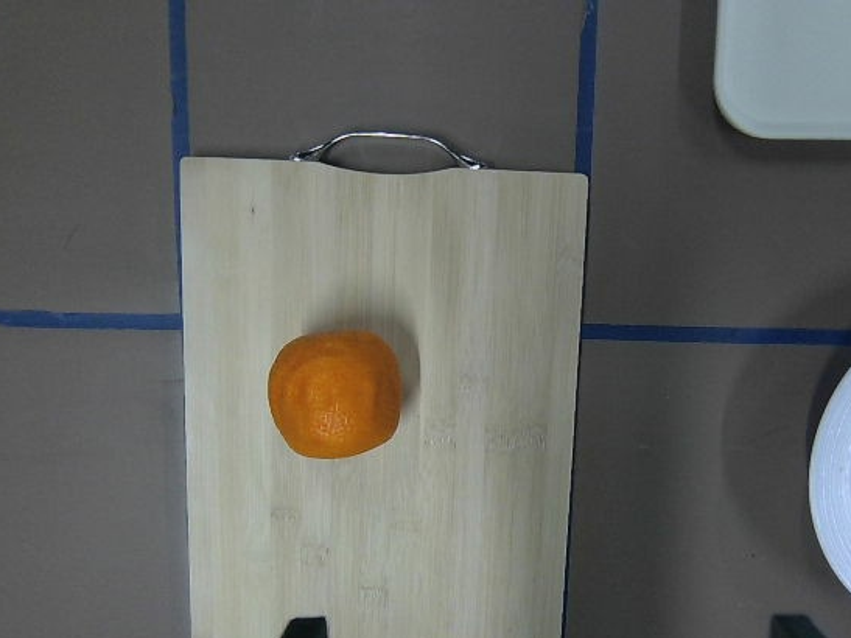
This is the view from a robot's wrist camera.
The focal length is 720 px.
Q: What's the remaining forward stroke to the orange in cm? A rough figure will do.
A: 22 centimeters
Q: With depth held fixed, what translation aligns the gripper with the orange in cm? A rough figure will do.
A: 9 centimeters left and 2 centimeters up
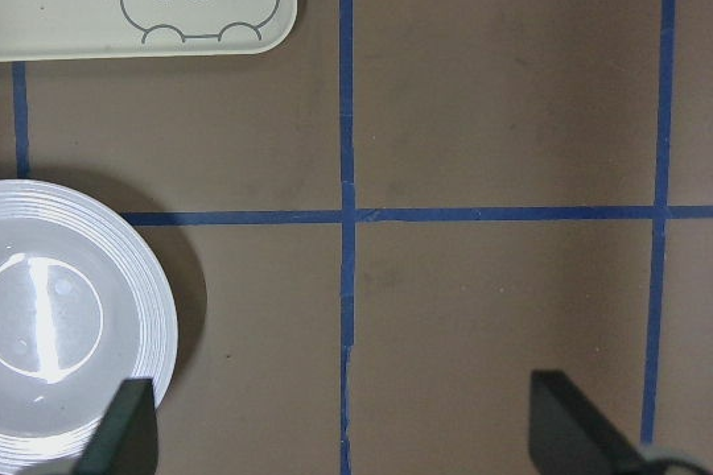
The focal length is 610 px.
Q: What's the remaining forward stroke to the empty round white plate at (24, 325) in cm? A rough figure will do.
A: 30 centimeters
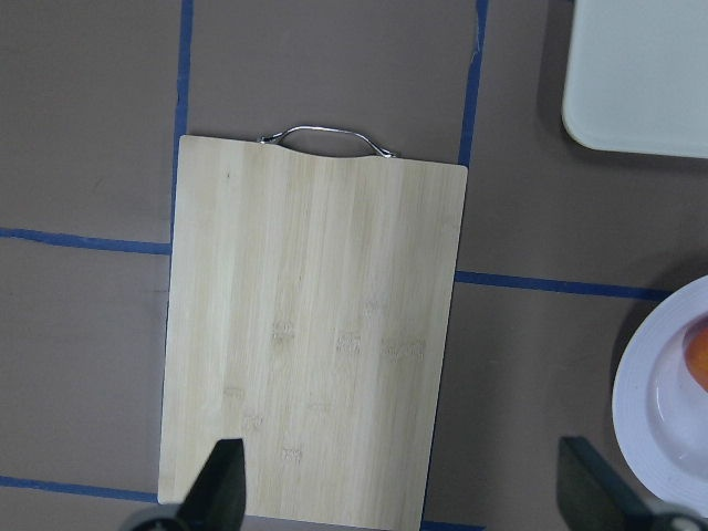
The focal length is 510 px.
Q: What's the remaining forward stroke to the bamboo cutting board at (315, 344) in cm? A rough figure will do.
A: 29 centimeters
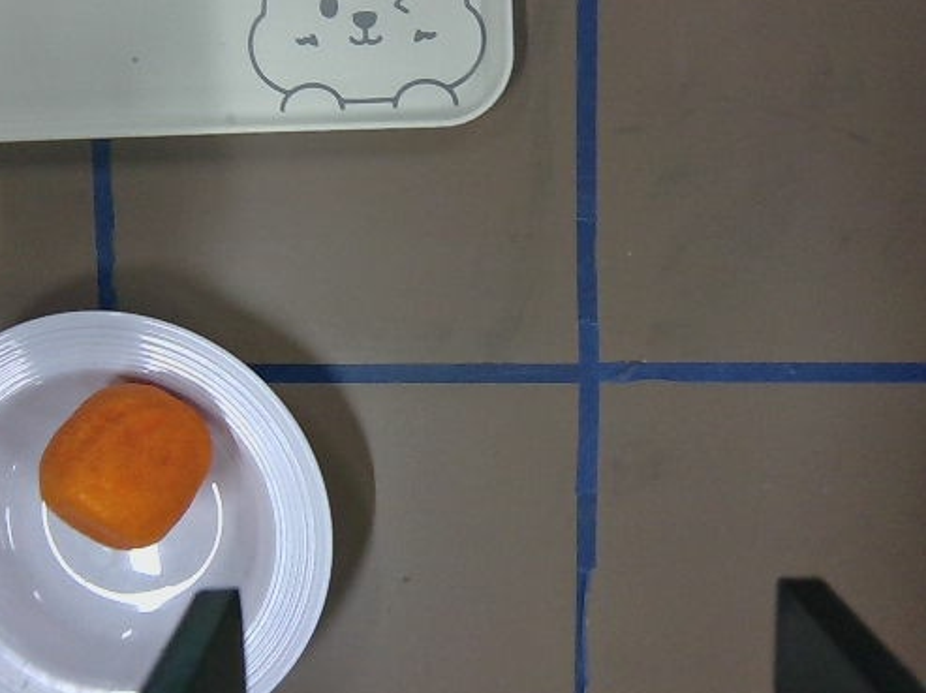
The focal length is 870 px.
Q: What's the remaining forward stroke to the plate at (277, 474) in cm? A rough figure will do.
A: 26 centimeters
